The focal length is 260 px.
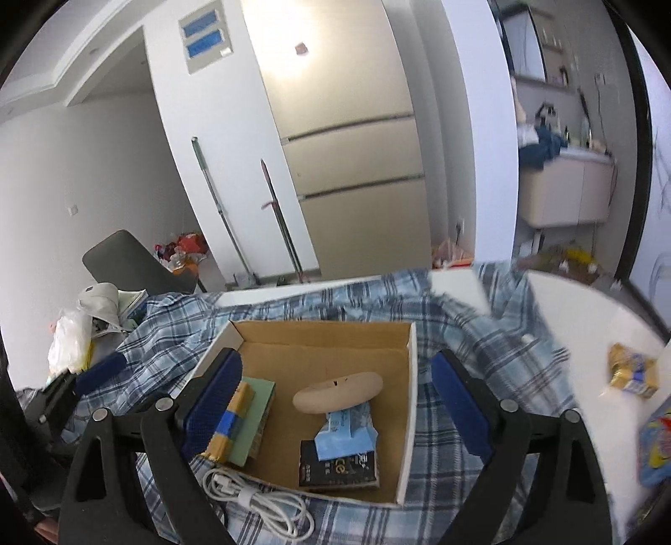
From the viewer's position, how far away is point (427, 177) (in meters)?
1.41

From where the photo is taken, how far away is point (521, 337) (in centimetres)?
20.9

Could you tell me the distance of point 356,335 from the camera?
0.29 meters

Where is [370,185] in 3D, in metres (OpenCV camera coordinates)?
(0.140, -0.372, 0.962)

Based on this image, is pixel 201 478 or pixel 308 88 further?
pixel 308 88

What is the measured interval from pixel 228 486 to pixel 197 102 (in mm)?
1832

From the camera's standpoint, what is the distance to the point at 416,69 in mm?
1039

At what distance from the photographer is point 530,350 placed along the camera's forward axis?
193mm

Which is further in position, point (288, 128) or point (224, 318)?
point (288, 128)

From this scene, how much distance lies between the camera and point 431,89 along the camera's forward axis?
1.09 meters

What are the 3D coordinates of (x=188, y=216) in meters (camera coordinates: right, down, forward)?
(-1.954, -0.845, 2.995)

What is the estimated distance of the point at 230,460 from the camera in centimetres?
17.4

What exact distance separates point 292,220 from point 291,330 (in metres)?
1.40

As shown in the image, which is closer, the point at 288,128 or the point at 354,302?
the point at 354,302

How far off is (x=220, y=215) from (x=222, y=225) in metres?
0.08

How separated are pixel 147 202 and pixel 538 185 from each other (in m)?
3.52

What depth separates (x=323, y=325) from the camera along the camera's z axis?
11.53 inches

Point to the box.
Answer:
(409,402)
